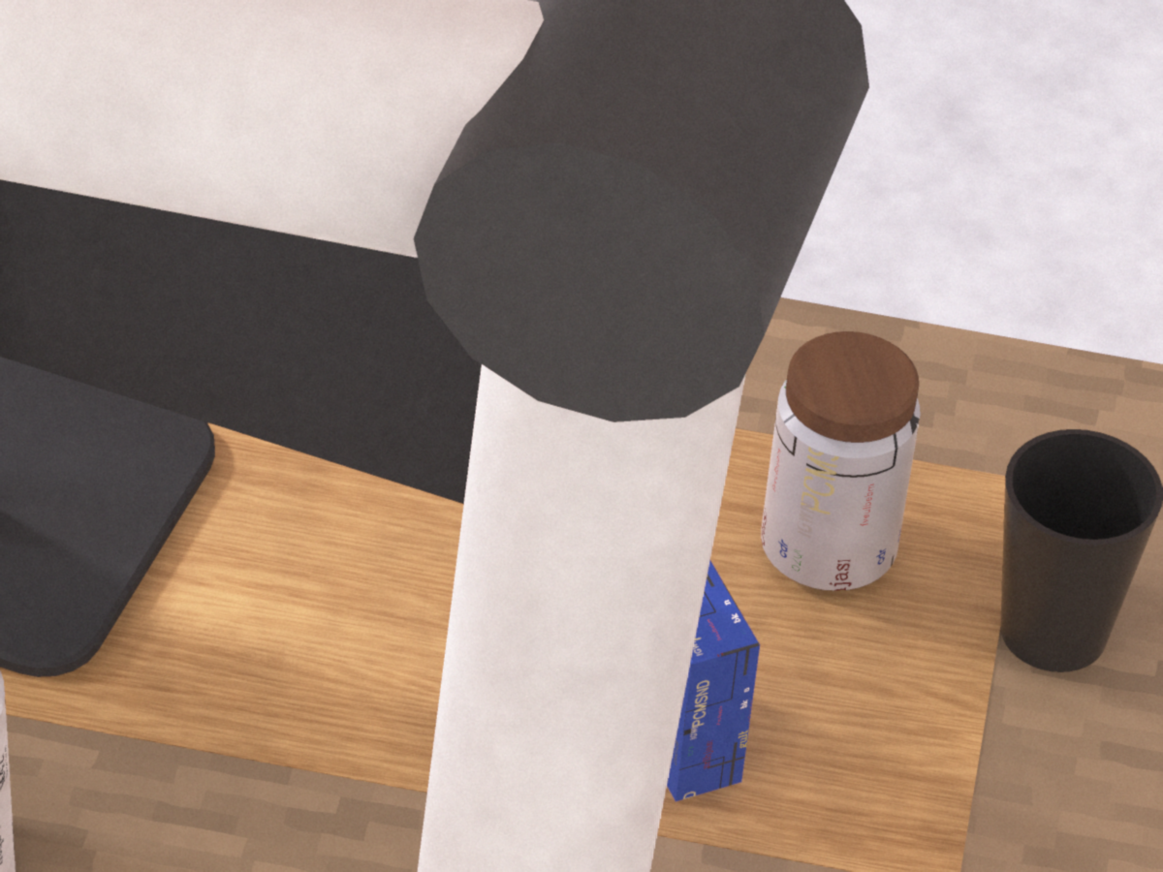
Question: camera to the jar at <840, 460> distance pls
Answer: 6.1 feet

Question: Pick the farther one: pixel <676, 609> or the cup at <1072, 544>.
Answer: the cup at <1072, 544>

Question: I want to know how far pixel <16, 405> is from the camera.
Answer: 6.4 feet

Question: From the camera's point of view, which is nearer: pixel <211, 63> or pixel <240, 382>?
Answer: pixel <211, 63>

